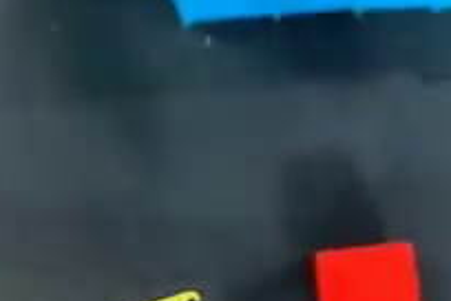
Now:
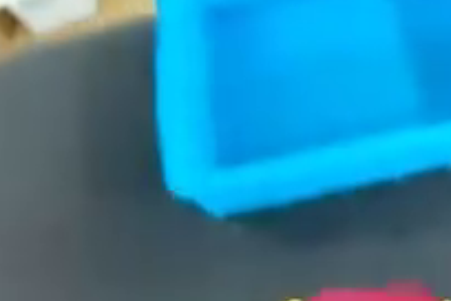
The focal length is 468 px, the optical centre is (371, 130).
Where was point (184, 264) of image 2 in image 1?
[124, 85]
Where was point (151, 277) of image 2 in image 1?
[74, 101]
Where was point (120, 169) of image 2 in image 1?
out of view
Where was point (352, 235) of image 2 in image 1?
[366, 72]
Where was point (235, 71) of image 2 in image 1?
out of view
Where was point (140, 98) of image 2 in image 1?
out of view
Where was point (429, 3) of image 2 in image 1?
out of view
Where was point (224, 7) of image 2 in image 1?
out of view
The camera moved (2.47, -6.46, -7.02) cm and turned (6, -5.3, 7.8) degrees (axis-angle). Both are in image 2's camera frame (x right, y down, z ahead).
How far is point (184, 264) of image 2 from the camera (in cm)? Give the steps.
In image 1: (124, 85)
Lens distortion: too large to triangulate
Depth by eye ≈ 24.7 cm
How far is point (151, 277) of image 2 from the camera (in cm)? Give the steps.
In image 1: (74, 101)
Lens distortion: too large to triangulate
Depth by eye ≈ 24.1 cm
